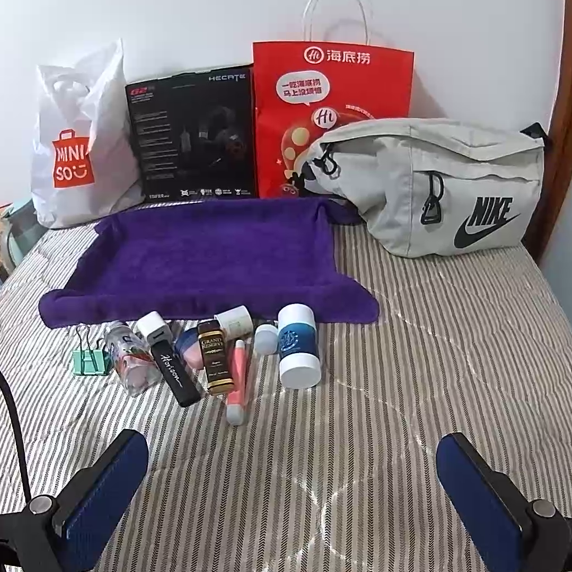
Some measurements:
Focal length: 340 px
Quick check: width of the small white cap at (x=300, y=369)? Answer: 1.4 inches.
Please compute the straight-line distance between the white shopping bag at (x=86, y=168) and the red paper bag at (x=312, y=86). Answer: 14.8 inches.
Depth of the small white cap at (x=300, y=369) from the viewer? Answer: 11.2 inches.
